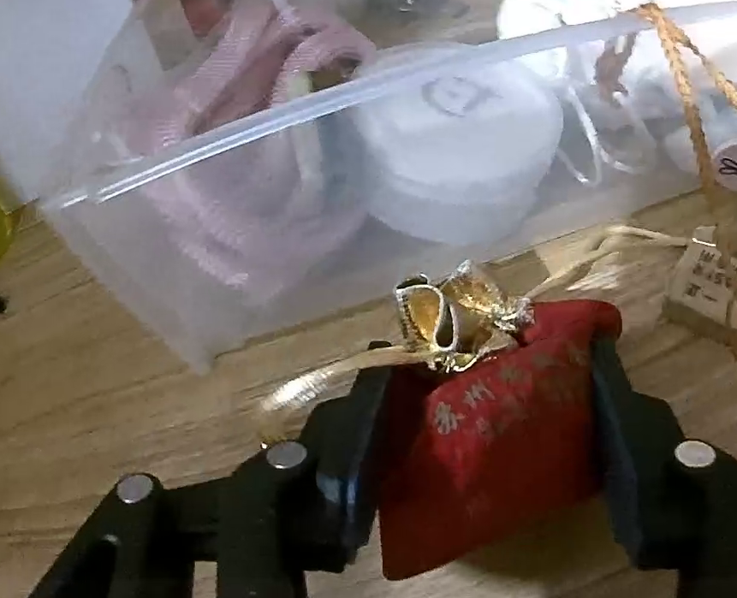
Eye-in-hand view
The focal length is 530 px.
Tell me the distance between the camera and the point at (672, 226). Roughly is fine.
15 cm
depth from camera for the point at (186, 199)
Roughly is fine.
11 cm
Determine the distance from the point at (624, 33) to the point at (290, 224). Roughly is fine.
9 cm
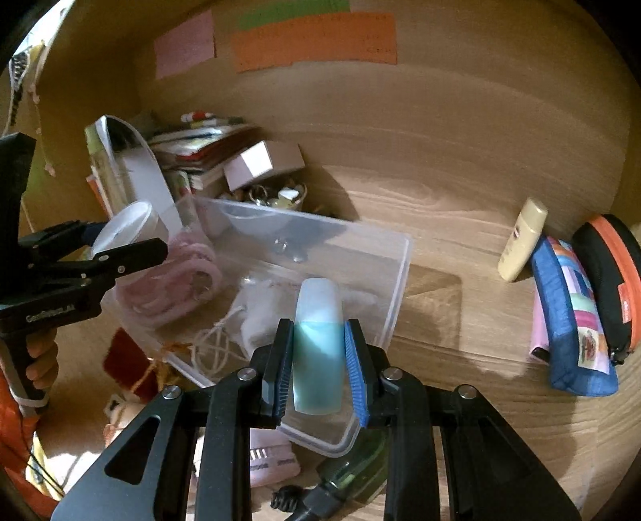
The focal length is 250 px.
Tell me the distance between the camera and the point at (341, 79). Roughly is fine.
21 cm
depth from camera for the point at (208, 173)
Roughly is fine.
26 cm
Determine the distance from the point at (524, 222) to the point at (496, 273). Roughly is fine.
8 cm
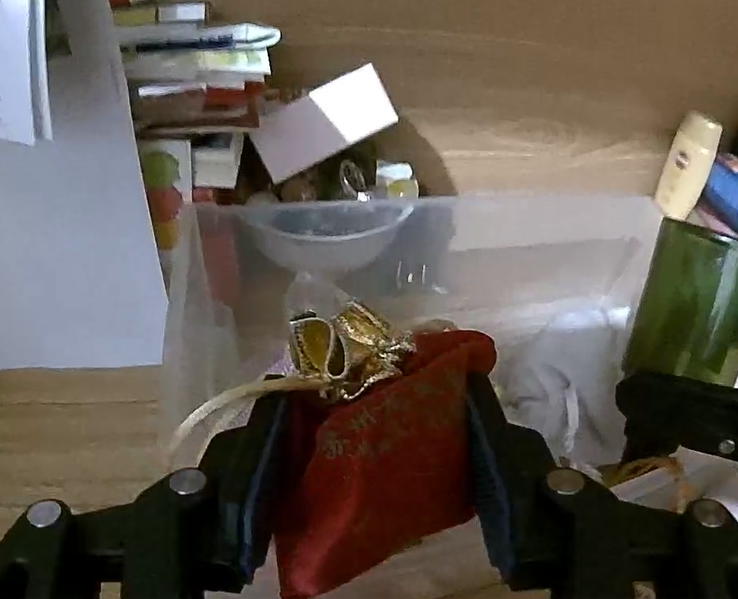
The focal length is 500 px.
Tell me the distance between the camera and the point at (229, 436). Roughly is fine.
10 cm
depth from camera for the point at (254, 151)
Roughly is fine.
24 cm
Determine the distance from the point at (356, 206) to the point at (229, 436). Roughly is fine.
14 cm
